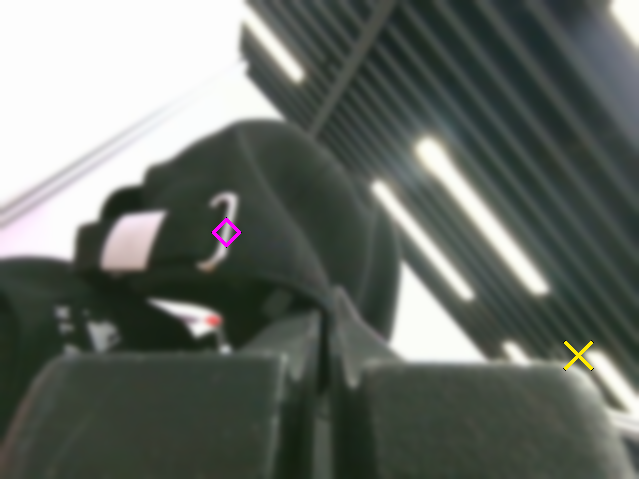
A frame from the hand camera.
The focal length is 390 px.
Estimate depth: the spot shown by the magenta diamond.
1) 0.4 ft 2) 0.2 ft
1

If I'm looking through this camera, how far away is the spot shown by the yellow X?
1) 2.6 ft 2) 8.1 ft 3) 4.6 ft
2

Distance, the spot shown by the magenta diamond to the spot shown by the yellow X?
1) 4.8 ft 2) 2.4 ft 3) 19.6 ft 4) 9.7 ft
4

